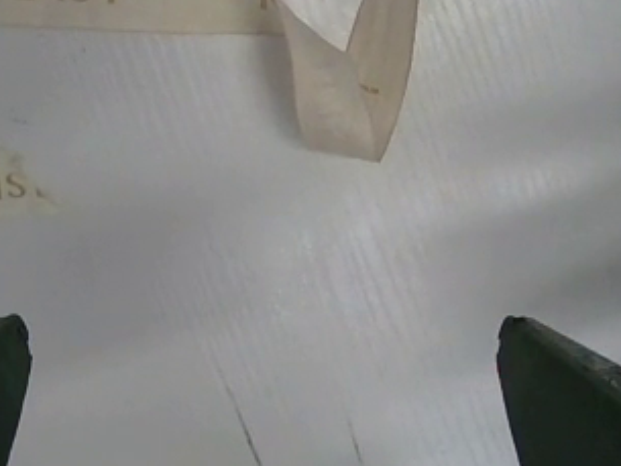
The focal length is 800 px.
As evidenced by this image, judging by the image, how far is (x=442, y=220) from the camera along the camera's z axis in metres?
0.319

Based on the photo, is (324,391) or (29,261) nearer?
(29,261)

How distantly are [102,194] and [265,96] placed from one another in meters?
0.068

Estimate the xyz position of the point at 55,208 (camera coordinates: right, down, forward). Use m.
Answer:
(-0.092, -0.008, 0.294)

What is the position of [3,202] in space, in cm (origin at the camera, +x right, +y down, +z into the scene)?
(-11.0, -1.0, 29.1)

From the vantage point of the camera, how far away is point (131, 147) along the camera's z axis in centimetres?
29.3

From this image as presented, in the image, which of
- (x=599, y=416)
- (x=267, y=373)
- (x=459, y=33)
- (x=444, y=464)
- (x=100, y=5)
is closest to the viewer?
(x=599, y=416)

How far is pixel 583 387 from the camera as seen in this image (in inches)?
4.52

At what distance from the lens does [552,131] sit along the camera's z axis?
0.317m

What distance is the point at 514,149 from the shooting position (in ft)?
1.040

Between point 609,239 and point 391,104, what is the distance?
4.14 inches

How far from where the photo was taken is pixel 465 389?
1.117ft

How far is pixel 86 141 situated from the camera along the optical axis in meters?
0.290

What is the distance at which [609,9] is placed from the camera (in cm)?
30.8

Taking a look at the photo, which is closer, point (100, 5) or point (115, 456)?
point (100, 5)

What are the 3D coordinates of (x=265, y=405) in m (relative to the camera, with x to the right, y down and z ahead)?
(-0.018, 0.070, 0.328)

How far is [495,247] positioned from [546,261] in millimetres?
22

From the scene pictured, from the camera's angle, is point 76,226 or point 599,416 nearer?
point 599,416

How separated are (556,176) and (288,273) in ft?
0.360

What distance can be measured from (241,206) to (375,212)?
0.167 feet

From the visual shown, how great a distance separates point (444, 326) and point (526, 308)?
3.4 centimetres

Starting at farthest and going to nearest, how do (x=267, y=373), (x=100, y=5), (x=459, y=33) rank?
(x=267, y=373) → (x=459, y=33) → (x=100, y=5)

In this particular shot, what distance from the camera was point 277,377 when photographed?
1.068 feet
